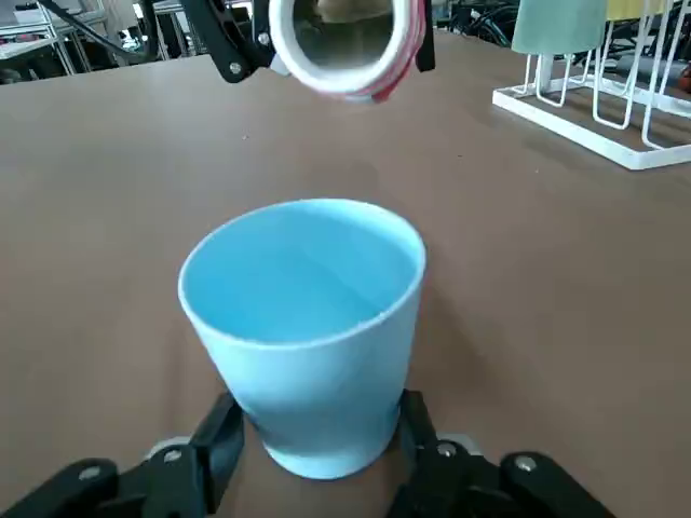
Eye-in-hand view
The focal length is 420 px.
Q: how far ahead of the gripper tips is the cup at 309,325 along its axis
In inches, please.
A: 1.1 in
